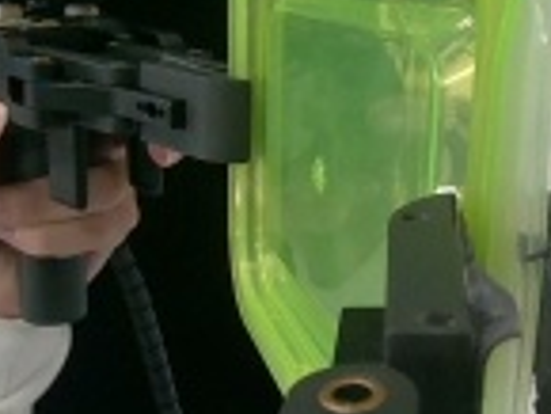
More than 40 cm between the camera and the point at (x=66, y=55)? (yes/no)
Answer:
no
More than 10 cm between the camera and the point at (x=39, y=207)? (yes/no)
Answer:
yes
More than 20 cm between the camera and the point at (x=9, y=347)? (yes/no)
Answer:
yes
More than 2.9 cm between the camera and the point at (x=393, y=381)? (yes/no)
Answer:
yes
